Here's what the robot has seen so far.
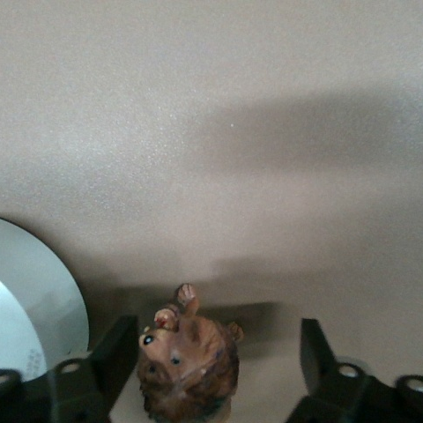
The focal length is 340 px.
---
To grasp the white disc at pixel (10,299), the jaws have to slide left.
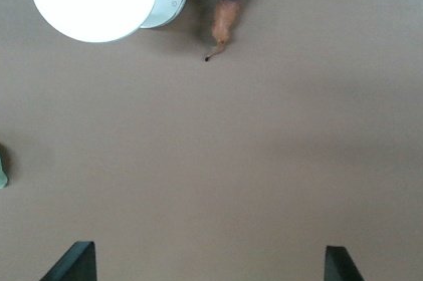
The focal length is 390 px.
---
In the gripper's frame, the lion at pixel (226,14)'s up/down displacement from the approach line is 17 cm up.
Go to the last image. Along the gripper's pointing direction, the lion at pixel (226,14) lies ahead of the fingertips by 38 cm.
